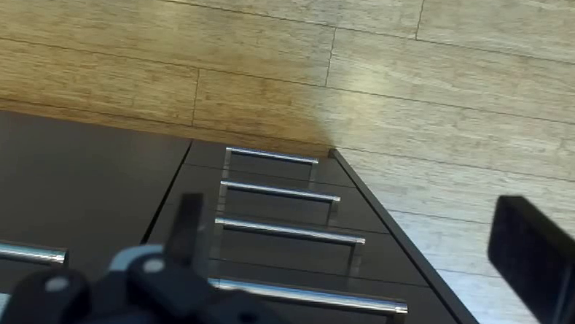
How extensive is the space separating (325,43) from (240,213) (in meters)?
0.626

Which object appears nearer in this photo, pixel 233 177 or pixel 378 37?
pixel 233 177

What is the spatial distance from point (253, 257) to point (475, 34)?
35.25 inches

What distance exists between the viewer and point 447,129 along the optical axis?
4.251 ft

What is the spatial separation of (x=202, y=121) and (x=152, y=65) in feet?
0.566

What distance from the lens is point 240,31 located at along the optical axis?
1205 millimetres

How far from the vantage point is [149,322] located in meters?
0.106

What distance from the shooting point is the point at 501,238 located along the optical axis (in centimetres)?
16.2

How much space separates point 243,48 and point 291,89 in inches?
5.72

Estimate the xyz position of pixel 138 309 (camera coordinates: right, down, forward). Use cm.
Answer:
(-3.0, 3.0, 10.7)

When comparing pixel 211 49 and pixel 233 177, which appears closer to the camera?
pixel 233 177

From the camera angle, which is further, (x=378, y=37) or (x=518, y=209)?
(x=378, y=37)

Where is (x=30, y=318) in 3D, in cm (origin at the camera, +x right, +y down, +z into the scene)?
(-4.7, 2.9, 9.5)

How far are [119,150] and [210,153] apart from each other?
0.181 metres

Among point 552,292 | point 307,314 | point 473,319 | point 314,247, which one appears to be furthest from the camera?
point 314,247

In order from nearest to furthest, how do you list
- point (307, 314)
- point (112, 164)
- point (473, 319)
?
point (307, 314), point (473, 319), point (112, 164)

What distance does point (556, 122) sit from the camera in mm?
1310

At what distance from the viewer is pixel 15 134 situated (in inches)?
35.68

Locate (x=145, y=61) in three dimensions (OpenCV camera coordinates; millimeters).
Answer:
(-326, -230, 1202)

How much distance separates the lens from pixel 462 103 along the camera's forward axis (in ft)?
4.209

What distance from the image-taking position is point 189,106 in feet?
4.054

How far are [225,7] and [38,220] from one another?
0.761m

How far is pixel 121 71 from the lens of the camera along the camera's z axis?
1.202 m
